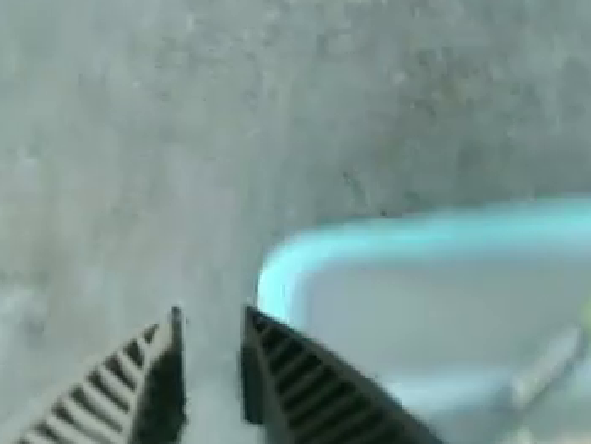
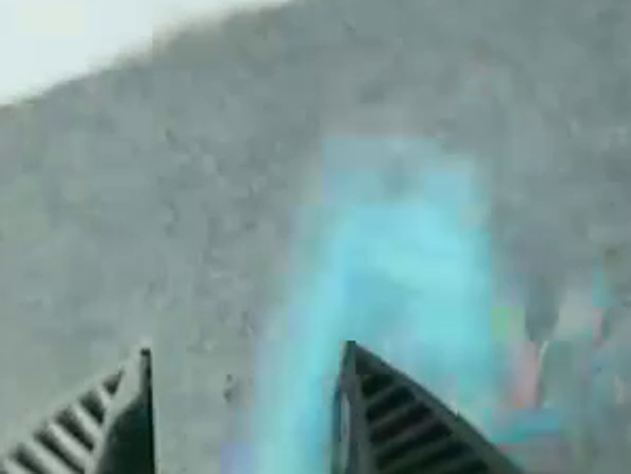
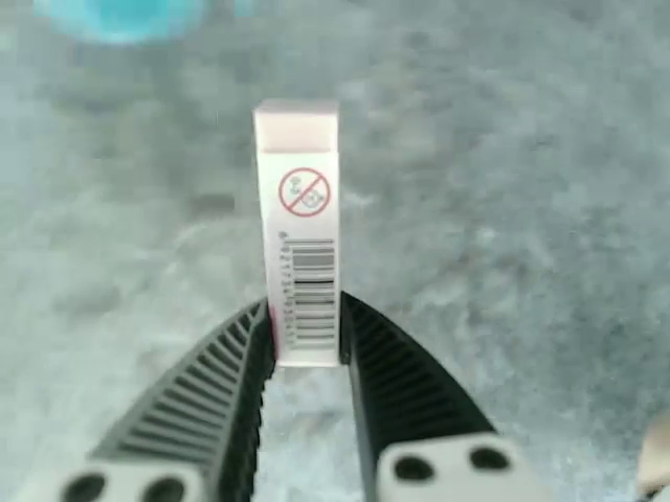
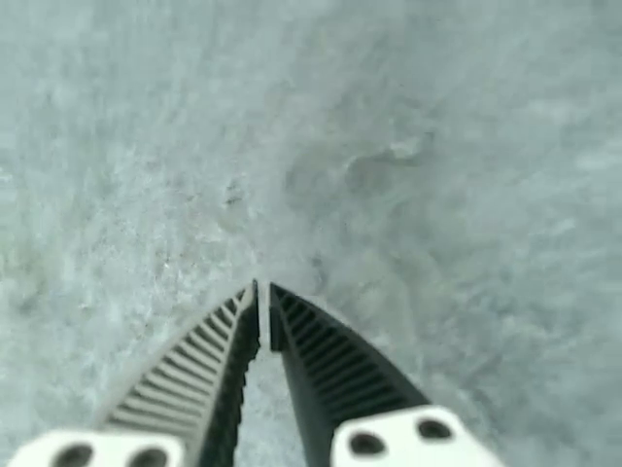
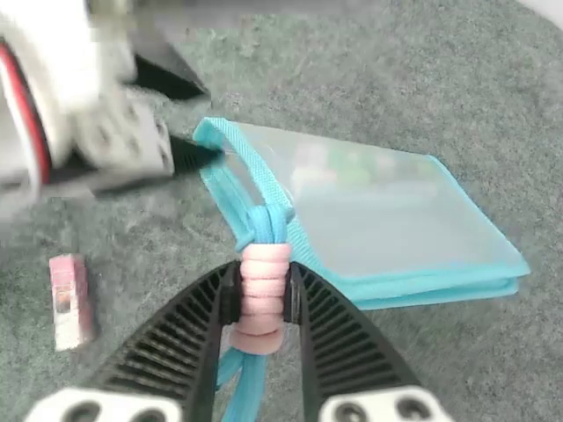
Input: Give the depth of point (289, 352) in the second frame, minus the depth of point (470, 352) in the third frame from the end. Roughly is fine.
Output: 179 millimetres.
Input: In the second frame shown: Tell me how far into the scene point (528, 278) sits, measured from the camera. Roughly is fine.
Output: Approximately 355 millimetres.
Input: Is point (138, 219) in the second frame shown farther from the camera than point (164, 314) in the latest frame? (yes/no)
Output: Yes.
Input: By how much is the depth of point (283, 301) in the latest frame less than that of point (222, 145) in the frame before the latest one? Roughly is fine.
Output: 63 millimetres.
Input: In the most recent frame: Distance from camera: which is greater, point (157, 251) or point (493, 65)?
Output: Point (493, 65).
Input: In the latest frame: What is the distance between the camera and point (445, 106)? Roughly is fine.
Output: Approximately 367 millimetres.
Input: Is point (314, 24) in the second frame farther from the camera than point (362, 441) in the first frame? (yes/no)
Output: Yes.
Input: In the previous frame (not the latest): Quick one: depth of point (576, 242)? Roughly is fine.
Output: Approximately 175 millimetres.
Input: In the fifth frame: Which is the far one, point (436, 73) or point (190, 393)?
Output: Point (436, 73).
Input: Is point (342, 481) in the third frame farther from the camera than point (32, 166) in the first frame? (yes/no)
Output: No.
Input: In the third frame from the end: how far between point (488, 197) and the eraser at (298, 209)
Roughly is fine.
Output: Approximately 75 millimetres.
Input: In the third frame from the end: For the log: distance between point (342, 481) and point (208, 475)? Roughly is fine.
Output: Approximately 155 millimetres.
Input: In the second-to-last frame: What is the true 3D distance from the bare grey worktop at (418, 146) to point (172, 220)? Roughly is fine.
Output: Approximately 112 millimetres.
